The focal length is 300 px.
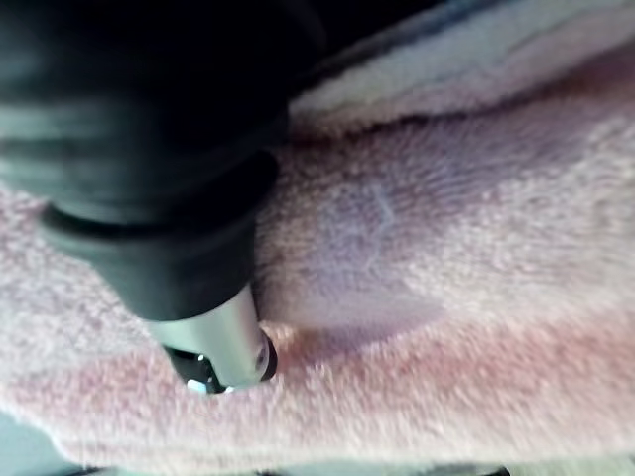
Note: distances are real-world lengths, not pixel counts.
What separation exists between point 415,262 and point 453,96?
55 mm

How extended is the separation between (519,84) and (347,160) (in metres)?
0.052

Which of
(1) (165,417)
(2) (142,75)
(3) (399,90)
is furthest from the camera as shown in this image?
(1) (165,417)

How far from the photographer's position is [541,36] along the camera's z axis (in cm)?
7.4

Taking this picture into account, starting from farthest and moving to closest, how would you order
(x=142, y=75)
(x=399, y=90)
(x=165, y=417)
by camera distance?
1. (x=165, y=417)
2. (x=399, y=90)
3. (x=142, y=75)

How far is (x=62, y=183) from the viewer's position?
63mm

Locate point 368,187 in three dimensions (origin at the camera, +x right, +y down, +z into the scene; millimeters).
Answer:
(20, -21, 100)

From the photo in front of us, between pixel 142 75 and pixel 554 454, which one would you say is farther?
pixel 554 454

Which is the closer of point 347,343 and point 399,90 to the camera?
point 399,90

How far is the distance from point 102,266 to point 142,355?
1.70 inches

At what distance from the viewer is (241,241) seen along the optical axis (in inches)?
3.06

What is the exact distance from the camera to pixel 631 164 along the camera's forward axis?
8.6cm

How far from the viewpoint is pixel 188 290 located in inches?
3.05

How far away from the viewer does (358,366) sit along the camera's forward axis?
0.119 meters

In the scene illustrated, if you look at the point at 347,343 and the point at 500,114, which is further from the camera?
the point at 347,343

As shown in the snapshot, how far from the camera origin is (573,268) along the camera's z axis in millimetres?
116

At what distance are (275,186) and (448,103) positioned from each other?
0.056 m

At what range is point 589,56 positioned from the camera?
0.251ft

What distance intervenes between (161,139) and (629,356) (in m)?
0.174

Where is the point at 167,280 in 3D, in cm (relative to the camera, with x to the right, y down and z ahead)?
(-3.5, 0.8, 7.5)

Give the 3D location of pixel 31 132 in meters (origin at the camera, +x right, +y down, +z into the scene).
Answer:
(-0.065, -0.028, 0.070)

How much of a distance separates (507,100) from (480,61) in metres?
0.017

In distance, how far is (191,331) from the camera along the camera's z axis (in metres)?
0.086
